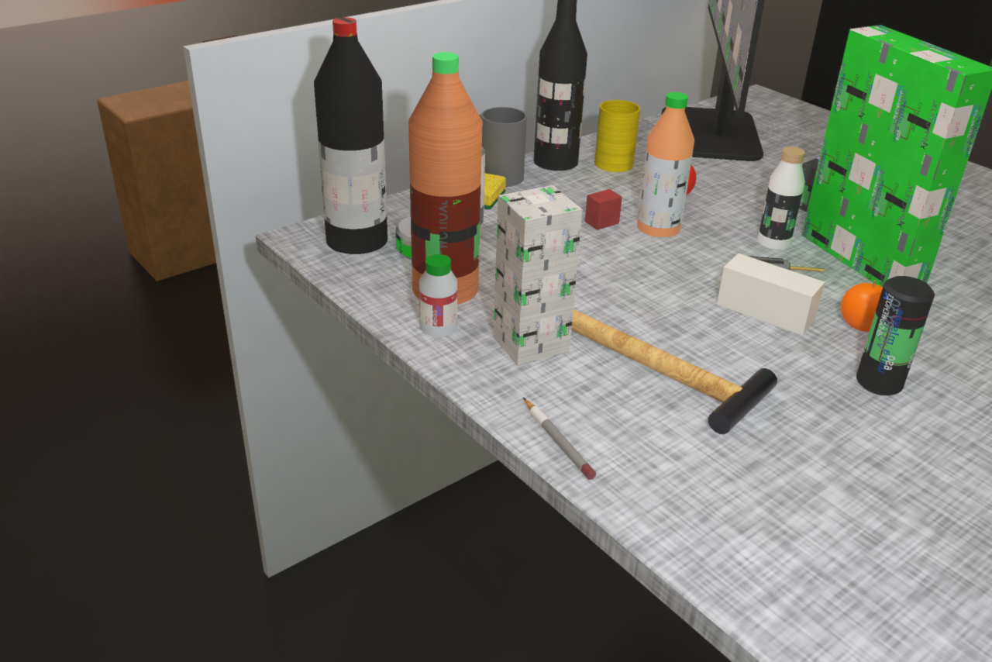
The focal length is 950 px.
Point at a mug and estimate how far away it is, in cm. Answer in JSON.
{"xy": [617, 136], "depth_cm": 155.3}
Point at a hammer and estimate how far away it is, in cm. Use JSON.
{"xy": [683, 372], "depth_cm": 109.1}
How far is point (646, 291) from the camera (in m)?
1.276
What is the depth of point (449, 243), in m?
1.180
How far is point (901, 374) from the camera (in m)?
1.080
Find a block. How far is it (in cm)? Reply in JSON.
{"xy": [603, 209], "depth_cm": 140.0}
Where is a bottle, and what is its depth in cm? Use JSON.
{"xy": [446, 177], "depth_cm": 113.1}
